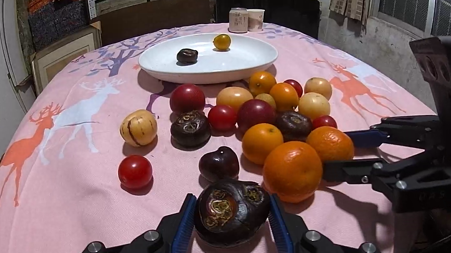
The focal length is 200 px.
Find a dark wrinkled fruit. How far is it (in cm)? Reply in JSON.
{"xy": [233, 218], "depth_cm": 10.0}
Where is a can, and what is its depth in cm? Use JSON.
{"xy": [238, 20], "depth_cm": 54.4}
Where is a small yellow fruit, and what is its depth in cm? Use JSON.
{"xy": [222, 42], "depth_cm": 37.3}
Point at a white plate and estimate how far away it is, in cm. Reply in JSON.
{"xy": [250, 70], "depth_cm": 25.7}
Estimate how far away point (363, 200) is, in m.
0.136
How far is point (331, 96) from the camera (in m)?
0.267
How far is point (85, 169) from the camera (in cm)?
15.7
